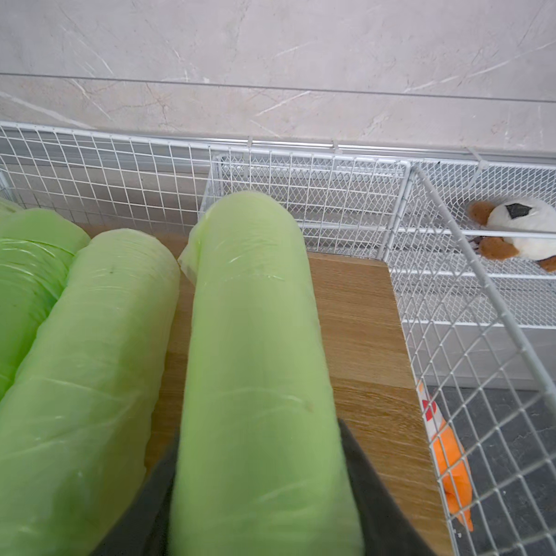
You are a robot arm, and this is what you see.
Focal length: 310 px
gap between jaw tips and the lime green roll at (54, 476)?
Options: 27.1 cm | 5.7 cm | 12.5 cm

5.7 cm

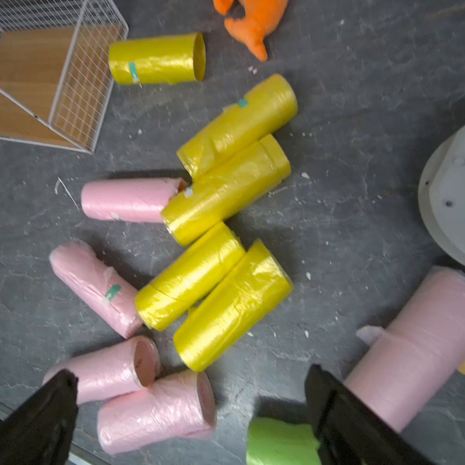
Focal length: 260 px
gap between jaw tips and the pink roll at (455, 310)?
Options: 23.0 cm | 14.2 cm

23.0 cm

